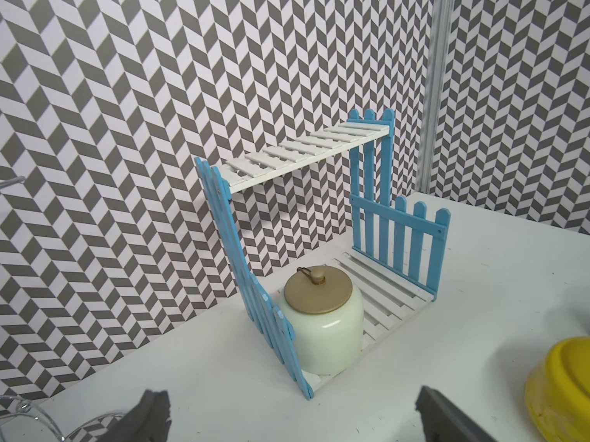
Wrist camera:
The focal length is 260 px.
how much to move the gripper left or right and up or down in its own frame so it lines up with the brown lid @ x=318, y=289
right by 5.5 cm; down by 12.8 cm
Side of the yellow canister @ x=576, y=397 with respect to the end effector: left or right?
right
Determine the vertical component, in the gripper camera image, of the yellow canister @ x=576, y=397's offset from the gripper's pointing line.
down by 14.6 cm
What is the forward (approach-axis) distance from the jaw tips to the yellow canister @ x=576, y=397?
about 10.1 cm
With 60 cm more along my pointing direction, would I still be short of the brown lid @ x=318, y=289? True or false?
false
